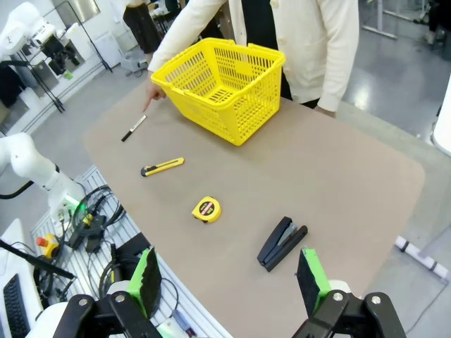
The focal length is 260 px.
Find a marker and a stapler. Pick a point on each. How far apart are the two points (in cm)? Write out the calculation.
Marker: at (134, 128), depth ≈ 92.0 cm
Stapler: at (285, 236), depth ≈ 51.2 cm
Offset in the image plane ≈ 56.1 cm
Depth offset = 92.0 − 51.2 = 40.8 cm
Distance = √(offset in the image plane² + depth offset²) = √(56.1² + 40.8²) = 69.4 cm
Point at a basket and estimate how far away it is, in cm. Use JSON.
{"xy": [223, 84], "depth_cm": 89.4}
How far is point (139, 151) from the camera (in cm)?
83.8
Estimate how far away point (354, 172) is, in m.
0.572
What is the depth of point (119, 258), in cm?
75.0
